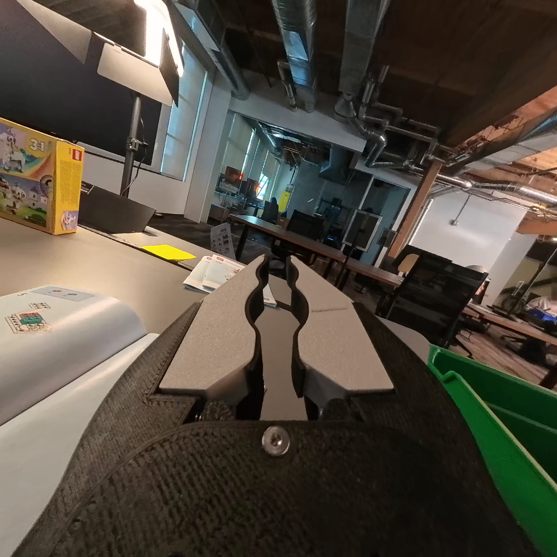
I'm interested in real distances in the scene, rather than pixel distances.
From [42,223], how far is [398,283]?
2.263 m

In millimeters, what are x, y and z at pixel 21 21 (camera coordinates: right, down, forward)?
(-1196, -1196, 1086)

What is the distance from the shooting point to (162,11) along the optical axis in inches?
16.18

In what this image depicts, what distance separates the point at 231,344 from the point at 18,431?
147 mm

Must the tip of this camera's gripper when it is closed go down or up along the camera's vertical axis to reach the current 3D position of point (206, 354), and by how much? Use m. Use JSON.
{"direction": "down", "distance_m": 0.038}

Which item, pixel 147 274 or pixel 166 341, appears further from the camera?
pixel 147 274

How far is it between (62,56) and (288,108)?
4190 millimetres

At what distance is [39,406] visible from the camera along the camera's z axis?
0.459 ft

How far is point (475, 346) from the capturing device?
145.43 inches

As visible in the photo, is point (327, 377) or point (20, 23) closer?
point (327, 377)

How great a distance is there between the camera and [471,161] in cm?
372.4

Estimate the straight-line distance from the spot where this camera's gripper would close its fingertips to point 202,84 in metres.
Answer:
5.936

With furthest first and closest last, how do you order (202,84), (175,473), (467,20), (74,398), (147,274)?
(202,84)
(467,20)
(147,274)
(74,398)
(175,473)

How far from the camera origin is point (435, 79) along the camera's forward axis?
10.227 feet

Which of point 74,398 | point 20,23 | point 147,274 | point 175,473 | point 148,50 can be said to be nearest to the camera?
point 175,473

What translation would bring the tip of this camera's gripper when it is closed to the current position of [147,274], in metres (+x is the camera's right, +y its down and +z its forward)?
(-0.199, 0.007, 0.203)

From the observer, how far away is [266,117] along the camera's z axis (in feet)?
15.476

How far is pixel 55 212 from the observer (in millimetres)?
362

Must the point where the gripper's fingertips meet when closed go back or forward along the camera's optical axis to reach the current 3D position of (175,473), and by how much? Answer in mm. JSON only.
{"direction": "back", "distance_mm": 108}

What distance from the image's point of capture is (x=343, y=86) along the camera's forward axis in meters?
3.436

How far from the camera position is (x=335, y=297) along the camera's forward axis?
0.099 meters

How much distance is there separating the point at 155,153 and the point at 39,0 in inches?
173.97

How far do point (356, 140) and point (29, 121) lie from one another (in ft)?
15.248

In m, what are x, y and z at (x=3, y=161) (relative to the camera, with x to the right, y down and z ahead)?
(-0.402, -0.171, 0.341)

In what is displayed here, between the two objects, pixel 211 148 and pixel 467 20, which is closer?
pixel 467 20

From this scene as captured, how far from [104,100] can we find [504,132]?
5.066m

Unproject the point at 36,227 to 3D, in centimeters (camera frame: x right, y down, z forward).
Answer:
(-38.0, -8.0, 36.7)
